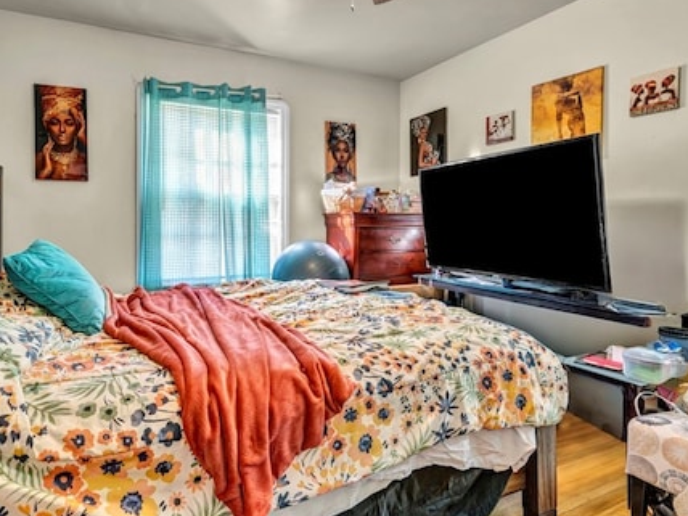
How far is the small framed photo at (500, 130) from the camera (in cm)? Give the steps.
Opposite edges: (500, 113), (500, 144)
Physical size ~ 23.4 cm
Size in the image = 144 - 113 = 31 px
Focal length ~ 430 px
Distance = focal length * physical size / size in the image = 430 * 23.4 / 31 = 324.6 cm
